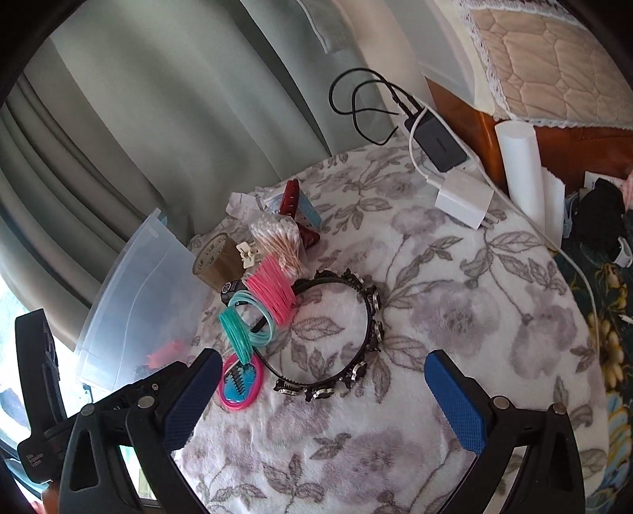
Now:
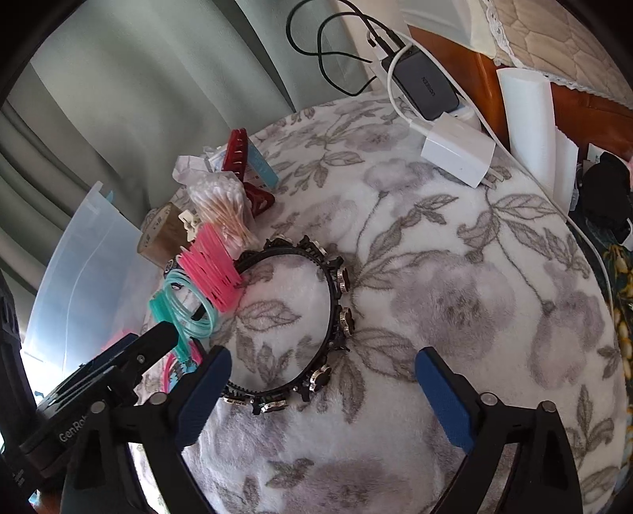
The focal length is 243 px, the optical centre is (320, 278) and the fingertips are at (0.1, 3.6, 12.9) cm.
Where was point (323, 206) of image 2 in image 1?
[360, 245]
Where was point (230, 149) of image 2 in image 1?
[286, 196]
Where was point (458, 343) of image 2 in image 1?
[457, 345]
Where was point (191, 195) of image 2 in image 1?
[252, 230]
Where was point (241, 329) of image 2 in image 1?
[295, 338]
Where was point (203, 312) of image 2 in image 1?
[262, 326]
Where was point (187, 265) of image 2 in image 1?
[254, 289]
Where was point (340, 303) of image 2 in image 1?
[374, 318]
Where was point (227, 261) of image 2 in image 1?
[287, 286]
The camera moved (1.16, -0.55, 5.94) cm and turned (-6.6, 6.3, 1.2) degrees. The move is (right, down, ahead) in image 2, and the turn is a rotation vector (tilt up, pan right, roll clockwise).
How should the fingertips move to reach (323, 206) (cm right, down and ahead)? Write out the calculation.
Match in image 1: (360, 245)
Lens distortion: small
Corrected for the turn = (360, 245) rotated by (6.6, -6.3, -1.2) degrees = (333, 216)
Parallax in x = 333 - 323 = 10 px
Pixels from centre = 333 - 320 = 13 px
Depth = (focal length * move right - pixels from centre * move ahead) / parallax = (243 * 1.16 - 13 * 5.94) / 10 = (281.88 - 77.22) / 10 = 204.66 / 10 = 20.5 cm
Right of the camera: about 0.2 cm
Down from the camera: about -6.3 cm
From the fingertips = (right, down, depth) - fingertips = (0.2, -6.3, 20.5) - (0.1, 3.6, 12.9) = (0.1, -9.9, 7.6) cm
Between the fingers? no
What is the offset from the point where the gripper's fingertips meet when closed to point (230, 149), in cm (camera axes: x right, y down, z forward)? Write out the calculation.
Match in image 1: (286, 196)
Lens distortion: too large to triangulate
Depth: about 18.4 cm
Right of the camera: about -8.0 cm
Down from the camera: about -11.5 cm
From the fingertips = (right, down, depth) - fingertips = (-8.0, -11.5, 18.4) - (0.1, 3.6, 12.9) = (-8.1, -15.1, 5.5) cm
Between the fingers? no
